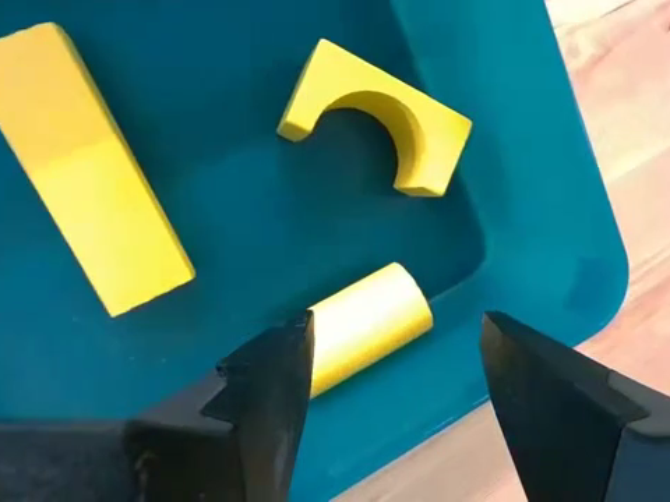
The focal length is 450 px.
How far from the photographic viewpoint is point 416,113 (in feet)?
0.51

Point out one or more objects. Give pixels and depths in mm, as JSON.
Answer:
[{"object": "teal tray", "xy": [264, 209], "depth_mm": 178}]

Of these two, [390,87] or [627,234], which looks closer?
[390,87]

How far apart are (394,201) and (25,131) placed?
0.13m

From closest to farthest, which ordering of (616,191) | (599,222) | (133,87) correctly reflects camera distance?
(599,222) → (133,87) → (616,191)

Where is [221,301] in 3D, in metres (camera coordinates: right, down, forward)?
(-0.044, 0.020, 0.179)

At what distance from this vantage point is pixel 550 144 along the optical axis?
14.2 centimetres

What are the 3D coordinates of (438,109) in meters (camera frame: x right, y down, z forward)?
(0.036, -0.050, 0.156)

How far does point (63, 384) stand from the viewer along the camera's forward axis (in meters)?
0.17

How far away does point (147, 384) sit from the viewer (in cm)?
17.7

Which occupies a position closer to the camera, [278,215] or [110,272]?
[110,272]

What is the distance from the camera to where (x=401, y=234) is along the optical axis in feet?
0.62

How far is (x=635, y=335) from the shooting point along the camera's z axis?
0.23m

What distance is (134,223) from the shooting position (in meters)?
0.15

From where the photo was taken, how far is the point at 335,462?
0.14 meters

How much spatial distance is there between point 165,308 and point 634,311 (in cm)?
22.5

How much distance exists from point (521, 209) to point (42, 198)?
0.17m

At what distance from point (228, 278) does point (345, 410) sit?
6.7cm
